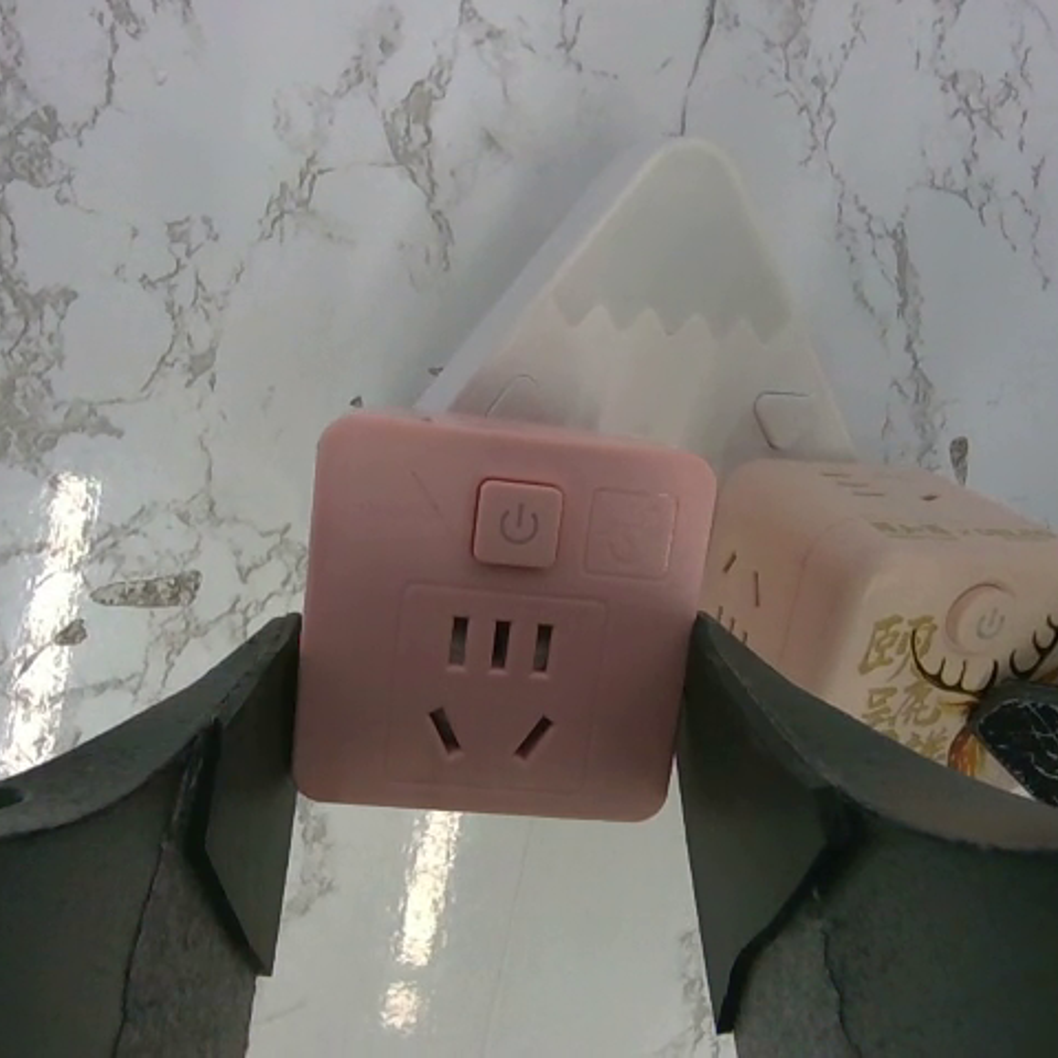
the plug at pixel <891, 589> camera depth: 6.0 in
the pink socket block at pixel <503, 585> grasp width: 2.2 in
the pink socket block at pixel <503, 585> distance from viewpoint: 5.0 in
